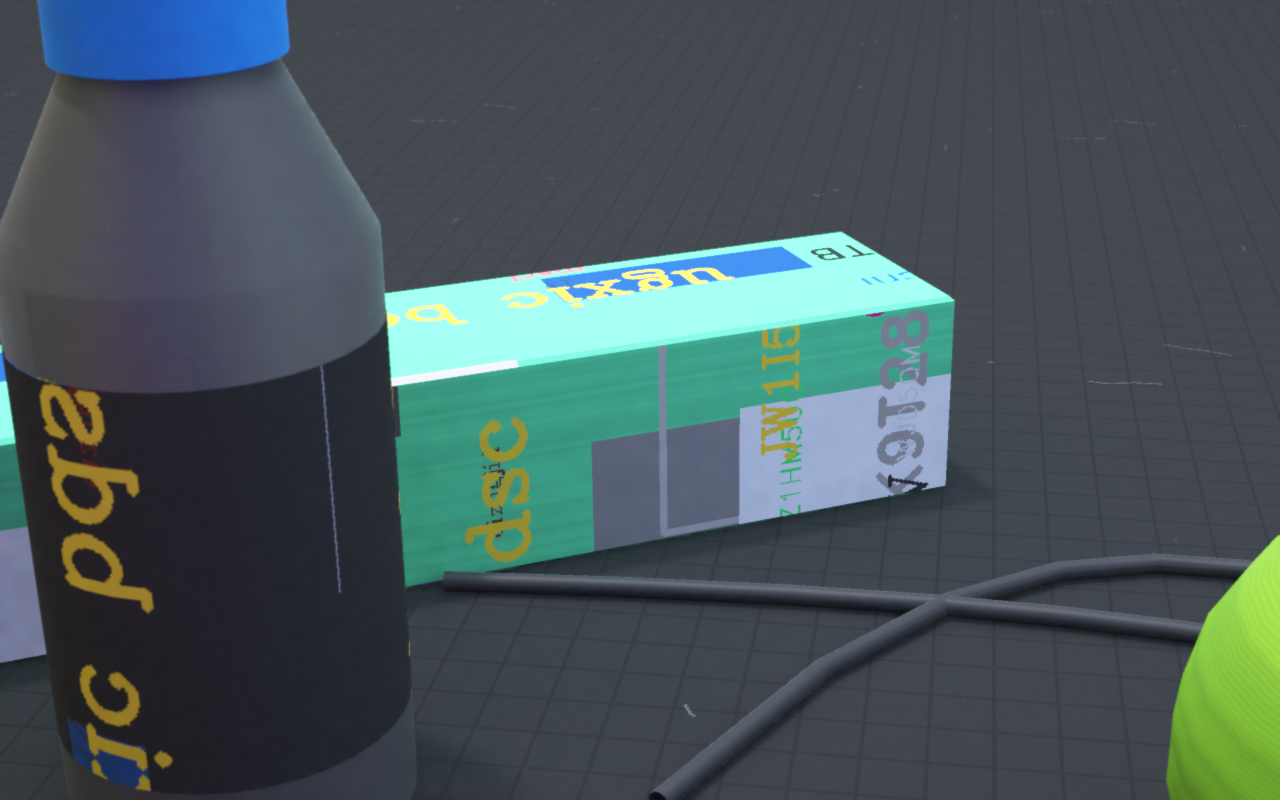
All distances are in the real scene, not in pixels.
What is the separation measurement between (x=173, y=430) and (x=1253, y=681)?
0.422 ft

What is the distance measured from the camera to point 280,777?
25.7cm

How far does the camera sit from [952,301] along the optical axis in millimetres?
362

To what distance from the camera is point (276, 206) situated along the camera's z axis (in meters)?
0.236

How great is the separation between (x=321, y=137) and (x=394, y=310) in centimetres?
11.3

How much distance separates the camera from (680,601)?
0.335 metres

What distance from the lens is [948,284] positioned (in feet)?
1.611

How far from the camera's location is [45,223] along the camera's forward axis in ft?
0.769

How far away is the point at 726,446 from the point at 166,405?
0.462 ft

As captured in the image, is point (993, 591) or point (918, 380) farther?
point (918, 380)

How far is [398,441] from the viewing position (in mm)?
330

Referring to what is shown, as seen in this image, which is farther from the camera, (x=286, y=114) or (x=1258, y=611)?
(x=286, y=114)

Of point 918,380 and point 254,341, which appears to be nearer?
point 254,341

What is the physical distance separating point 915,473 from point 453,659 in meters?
0.104

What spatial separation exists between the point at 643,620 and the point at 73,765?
0.102m

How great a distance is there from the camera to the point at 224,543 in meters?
0.243

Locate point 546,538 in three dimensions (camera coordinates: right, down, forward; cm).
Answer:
(-1.7, 2.5, 34.7)

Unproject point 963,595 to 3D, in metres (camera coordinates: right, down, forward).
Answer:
(0.055, 0.033, 0.329)

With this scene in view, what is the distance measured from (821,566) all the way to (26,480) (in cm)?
14.9

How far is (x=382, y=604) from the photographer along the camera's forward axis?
263 millimetres

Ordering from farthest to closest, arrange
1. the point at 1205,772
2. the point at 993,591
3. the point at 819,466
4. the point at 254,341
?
the point at 819,466
the point at 993,591
the point at 254,341
the point at 1205,772

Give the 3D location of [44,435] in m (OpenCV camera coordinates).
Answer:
(-0.075, 0.004, 0.242)

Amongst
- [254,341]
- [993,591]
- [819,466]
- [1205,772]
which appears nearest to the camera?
[1205,772]
